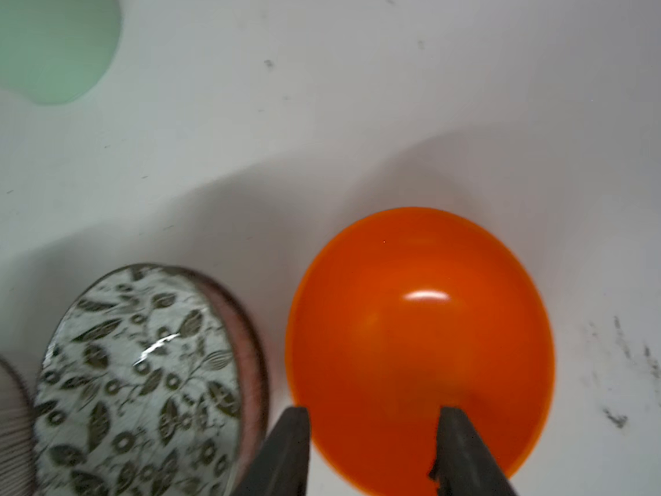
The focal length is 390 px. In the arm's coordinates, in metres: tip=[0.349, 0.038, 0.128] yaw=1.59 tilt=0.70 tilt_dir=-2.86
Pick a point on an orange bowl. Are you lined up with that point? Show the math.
Orange bowl: pixel (417, 320)
Where the gripper would land, going straight down: (410, 362)
Gap right in the picture ≈ 0.004 m
Gap up in the picture ≈ 0.019 m
Picture right, in the arm's axes = (cos(yaw), sin(yaw)) = (cos(1.59), sin(1.59)) = (-0.019, 1.000)
Picture up, in the arm's axes = (-sin(yaw), cos(yaw)) = (-1.000, -0.019)
Move = gap right · picture right + gap up · picture up = 0.004 · (-0.019, 1.000) + 0.019 · (-1.000, -0.019) = (-0.019, 0.004) m
Target = tip + move = (0.349, 0.038) + (-0.019, 0.004) = (0.330, 0.042) m
Distance to move = √((-0.019)² + 0.004²) = 0.019 m
Lined up (within 0.02 m)? 0.019 < 0.02, so yes
